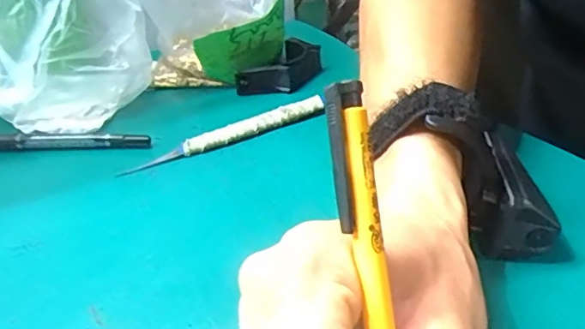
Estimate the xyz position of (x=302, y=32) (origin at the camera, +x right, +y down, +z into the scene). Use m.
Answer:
(0.011, -0.147, 0.604)

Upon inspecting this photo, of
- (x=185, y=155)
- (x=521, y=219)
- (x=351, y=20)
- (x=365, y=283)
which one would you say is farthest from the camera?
(x=351, y=20)

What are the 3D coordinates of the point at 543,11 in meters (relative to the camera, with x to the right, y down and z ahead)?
(0.213, -0.130, 0.461)

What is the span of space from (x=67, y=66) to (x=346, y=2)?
1.624m

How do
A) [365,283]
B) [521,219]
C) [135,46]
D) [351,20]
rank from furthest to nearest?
[351,20] → [135,46] → [521,219] → [365,283]

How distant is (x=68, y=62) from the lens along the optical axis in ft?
1.244

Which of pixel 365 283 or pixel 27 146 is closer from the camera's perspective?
pixel 365 283

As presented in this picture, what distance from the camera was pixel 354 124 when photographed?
0.152 metres

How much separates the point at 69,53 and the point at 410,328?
32.2 cm

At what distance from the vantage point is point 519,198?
0.239 meters

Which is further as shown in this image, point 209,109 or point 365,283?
point 209,109

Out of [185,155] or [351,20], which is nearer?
[185,155]

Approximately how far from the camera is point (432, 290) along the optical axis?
16.7 cm

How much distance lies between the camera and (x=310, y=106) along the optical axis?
396 millimetres

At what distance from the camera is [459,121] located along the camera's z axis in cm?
23.4

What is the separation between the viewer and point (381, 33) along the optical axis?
0.312 m

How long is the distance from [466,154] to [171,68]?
11.28 inches

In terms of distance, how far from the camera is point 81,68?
384mm

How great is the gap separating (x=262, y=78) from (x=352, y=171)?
0.959ft

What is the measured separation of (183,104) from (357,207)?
305mm

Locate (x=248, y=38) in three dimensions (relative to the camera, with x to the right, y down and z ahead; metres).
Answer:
(-0.037, -0.106, 0.454)

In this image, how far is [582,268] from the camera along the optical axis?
24.9 centimetres
